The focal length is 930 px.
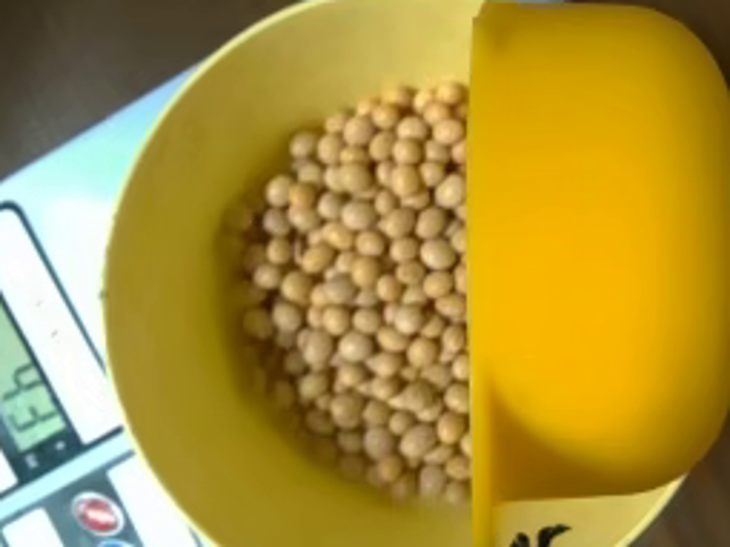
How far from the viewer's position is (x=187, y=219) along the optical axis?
0.647 ft

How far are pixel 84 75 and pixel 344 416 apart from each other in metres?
0.130

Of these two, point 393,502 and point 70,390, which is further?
point 70,390

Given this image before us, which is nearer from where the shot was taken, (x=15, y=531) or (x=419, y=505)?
(x=419, y=505)

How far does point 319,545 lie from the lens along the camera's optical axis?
0.625 ft

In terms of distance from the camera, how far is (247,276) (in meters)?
0.214

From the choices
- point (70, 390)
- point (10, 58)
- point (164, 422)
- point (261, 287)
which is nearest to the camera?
point (164, 422)

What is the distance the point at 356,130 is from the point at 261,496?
8.1 centimetres

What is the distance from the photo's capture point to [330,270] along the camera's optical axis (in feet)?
0.684

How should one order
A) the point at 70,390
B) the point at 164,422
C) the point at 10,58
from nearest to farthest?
1. the point at 164,422
2. the point at 70,390
3. the point at 10,58

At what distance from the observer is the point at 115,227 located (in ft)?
0.600

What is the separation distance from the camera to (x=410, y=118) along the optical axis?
0.670 feet

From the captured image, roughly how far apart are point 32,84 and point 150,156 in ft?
0.365

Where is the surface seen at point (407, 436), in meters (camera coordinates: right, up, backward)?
(0.010, -0.037, -0.207)

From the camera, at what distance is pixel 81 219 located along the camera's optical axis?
0.821 ft

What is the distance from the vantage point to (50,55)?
274mm

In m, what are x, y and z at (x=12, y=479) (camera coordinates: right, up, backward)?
(-0.095, -0.057, -0.263)

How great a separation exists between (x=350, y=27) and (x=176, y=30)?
101mm

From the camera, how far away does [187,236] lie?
199mm

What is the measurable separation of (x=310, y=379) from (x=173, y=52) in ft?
0.360

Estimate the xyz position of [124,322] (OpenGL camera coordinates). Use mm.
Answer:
(-46, -10, -186)

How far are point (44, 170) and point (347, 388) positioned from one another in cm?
10.3

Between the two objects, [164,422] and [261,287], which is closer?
[164,422]
